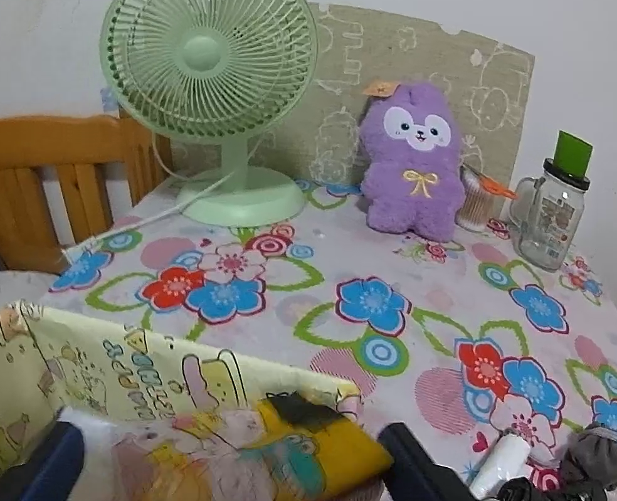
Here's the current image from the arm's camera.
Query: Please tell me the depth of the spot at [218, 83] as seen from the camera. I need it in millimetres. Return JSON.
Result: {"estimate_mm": 346}
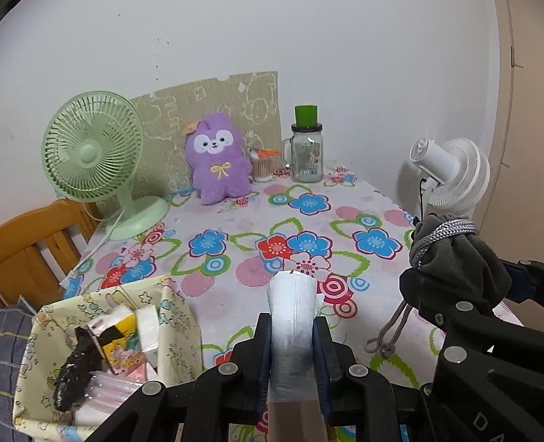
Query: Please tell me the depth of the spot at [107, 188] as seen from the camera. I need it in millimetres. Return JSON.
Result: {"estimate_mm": 412}
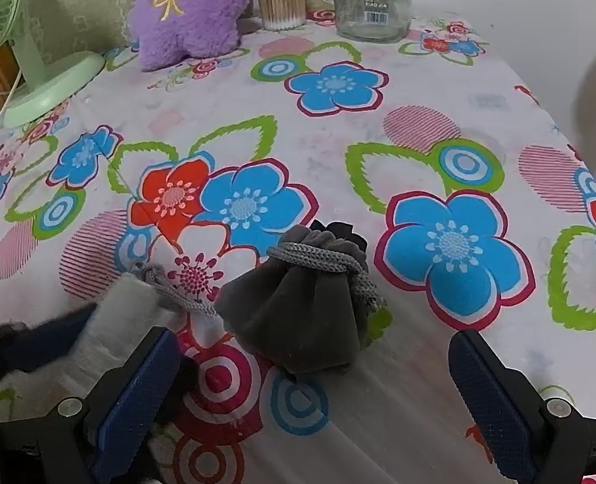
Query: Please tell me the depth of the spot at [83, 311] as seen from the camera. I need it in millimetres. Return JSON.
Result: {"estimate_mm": 149}
